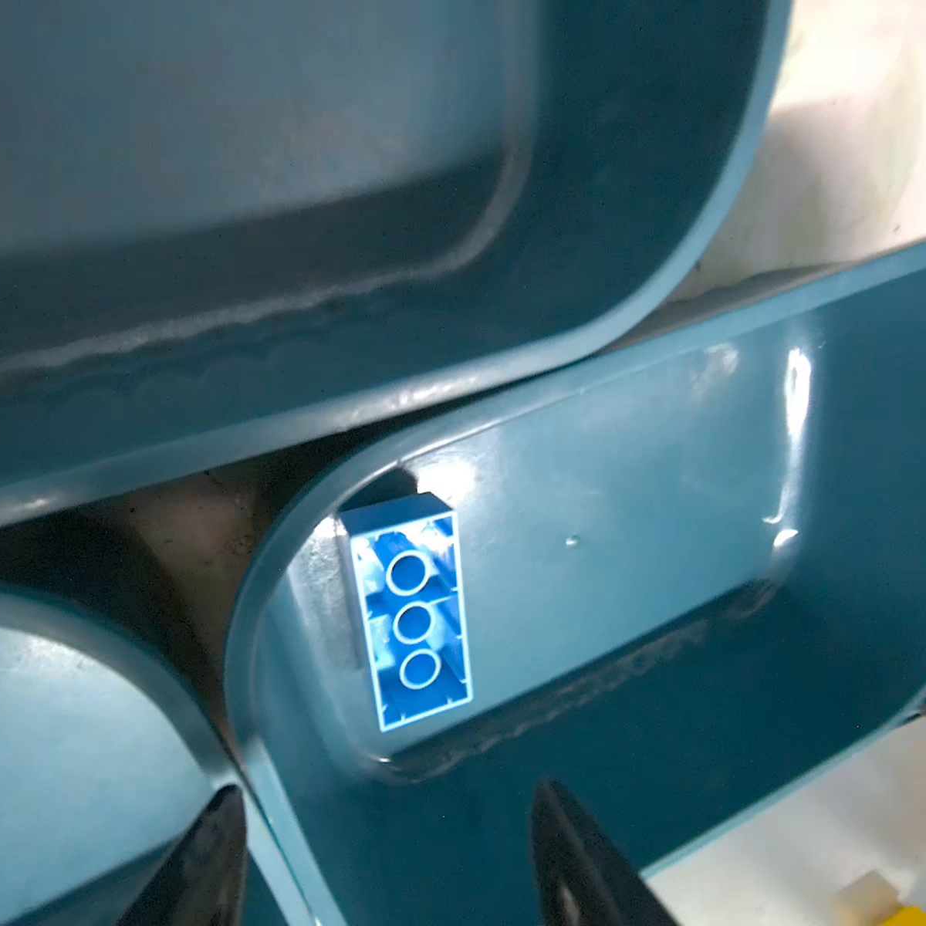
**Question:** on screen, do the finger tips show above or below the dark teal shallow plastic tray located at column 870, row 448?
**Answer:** below

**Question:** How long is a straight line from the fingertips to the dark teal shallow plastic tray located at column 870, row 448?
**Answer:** 8.3 in

